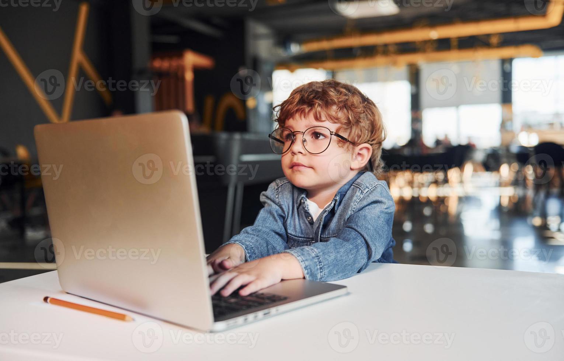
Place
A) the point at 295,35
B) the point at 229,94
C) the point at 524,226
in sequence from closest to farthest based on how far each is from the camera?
the point at 524,226, the point at 229,94, the point at 295,35

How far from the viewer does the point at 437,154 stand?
6.16 meters

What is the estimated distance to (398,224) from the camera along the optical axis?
485 centimetres

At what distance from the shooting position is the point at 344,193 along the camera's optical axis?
3.29 feet

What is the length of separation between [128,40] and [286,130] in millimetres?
6141

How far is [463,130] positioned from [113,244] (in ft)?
44.6

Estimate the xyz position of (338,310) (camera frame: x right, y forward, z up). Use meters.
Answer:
(0.07, 0.58, -0.16)

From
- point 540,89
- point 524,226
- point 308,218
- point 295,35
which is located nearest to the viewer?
point 308,218

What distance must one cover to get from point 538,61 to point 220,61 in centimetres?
794

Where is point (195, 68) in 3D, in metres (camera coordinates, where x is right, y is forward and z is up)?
(-1.66, 9.38, 2.16)

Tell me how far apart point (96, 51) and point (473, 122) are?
10.0m

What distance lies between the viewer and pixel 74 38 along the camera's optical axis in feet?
20.8

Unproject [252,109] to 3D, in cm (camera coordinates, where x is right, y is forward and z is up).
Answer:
(-57, 930, 137)

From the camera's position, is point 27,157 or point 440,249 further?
point 27,157

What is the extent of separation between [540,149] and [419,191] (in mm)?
2005

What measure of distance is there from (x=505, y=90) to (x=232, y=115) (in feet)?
24.4

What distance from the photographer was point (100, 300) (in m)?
0.62

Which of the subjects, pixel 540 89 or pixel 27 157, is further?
pixel 540 89

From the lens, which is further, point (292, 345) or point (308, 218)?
point (308, 218)

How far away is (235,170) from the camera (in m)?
3.29

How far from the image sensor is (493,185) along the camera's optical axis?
29.6 ft

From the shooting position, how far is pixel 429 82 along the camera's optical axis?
43.4 feet

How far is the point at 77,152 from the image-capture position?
22.4 inches
